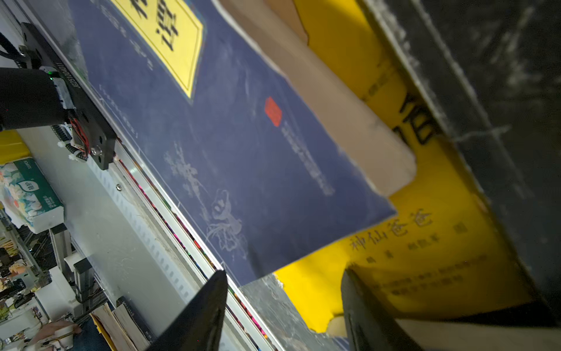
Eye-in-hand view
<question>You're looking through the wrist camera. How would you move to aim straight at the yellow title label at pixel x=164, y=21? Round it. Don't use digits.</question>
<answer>five centimetres left; ten centimetres up</answer>
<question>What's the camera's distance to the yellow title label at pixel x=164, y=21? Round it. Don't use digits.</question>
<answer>eight centimetres</answer>
